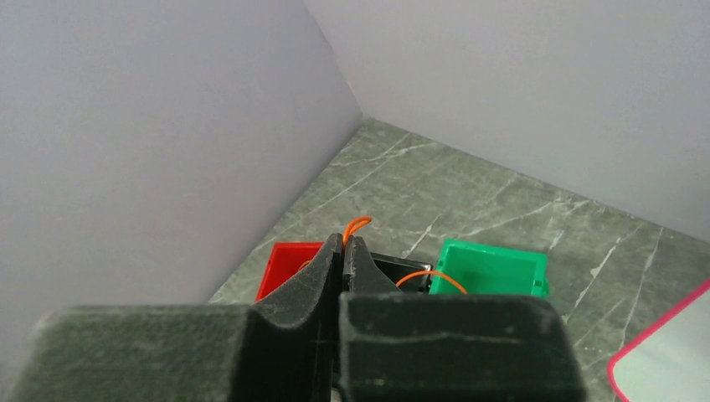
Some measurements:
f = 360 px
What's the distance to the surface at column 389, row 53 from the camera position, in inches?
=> Roughly 22.1 in
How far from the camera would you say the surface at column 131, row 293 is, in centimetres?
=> Roughly 61.1 cm
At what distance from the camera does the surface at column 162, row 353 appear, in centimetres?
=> Roughly 3.1 cm
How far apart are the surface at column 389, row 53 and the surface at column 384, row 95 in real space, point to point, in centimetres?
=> Roughly 12.1 cm
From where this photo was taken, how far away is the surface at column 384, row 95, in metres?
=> Roughly 0.677 m
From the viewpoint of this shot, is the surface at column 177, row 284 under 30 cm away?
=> No
